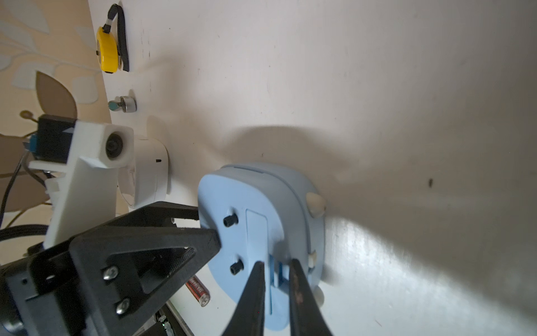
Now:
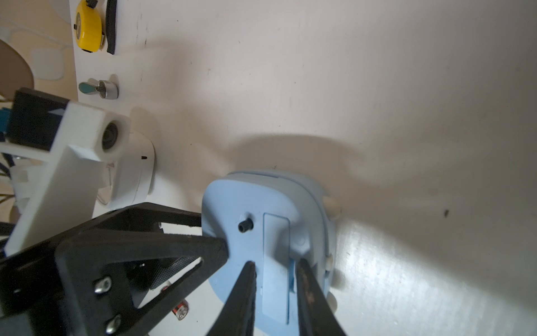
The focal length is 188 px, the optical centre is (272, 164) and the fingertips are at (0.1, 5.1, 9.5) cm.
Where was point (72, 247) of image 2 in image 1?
[81, 241]
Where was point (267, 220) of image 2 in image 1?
[249, 216]
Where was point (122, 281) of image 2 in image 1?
[129, 270]
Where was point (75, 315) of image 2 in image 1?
[90, 297]
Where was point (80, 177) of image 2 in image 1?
[95, 183]
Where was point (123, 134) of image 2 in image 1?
[127, 143]
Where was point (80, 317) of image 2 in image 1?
[94, 299]
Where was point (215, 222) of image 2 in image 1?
[208, 215]
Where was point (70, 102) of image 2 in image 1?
[77, 121]
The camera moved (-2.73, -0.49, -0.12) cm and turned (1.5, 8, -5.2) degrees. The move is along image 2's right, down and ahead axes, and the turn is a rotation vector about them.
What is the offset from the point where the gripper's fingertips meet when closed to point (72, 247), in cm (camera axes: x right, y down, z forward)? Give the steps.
Match in image 1: (81, 241)
Lens distortion: small
With the camera's turn undone = (81, 241) rotated by (-1.5, -8, 5.2) degrees = (7, 239)
Disparity in x = 7 - 72 = -65 px
Pixels from centre = 7 - 272 = -265 px
Depth = (focal length * move right - pixels from centre * move ahead) / disparity = (188 * (-2.73) - (-265) * (-0.12)) / (-65) = (-513.24 - 31.8) / (-65) = -545.04 / (-65) = 8.4 cm
Right of the camera: about -9.0 cm
Down from the camera: about 3.4 cm
Offset = (right, down, depth) - fingertips = (-9.0, 3.4, 8.4) - (0.1, 5.1, 9.5) = (-9.1, -1.7, -1.1) cm
Between the fingers? no
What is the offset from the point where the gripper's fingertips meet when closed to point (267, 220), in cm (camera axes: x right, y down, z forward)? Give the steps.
Match in image 1: (249, 216)
Lens distortion: small
With the camera's turn undone = (249, 216) rotated by (-1.5, -8, 5.2) degrees = (216, 219)
Disparity in x = 216 - 267 = -51 px
Pixels from centre = 216 - 272 = -56 px
Depth = (focal length * move right - pixels from centre * move ahead) / disparity = (188 * (-2.73) - (-56) * (-0.12)) / (-51) = (-513.24 - 6.72) / (-51) = -519.96 / (-51) = 10.2 cm
Right of the camera: about -0.3 cm
Down from the camera: about 2.8 cm
Offset = (right, down, depth) - fingertips = (-0.3, 2.8, 10.2) - (0.1, 5.1, 9.5) = (-0.4, -2.3, 0.7) cm
Between the fingers? no
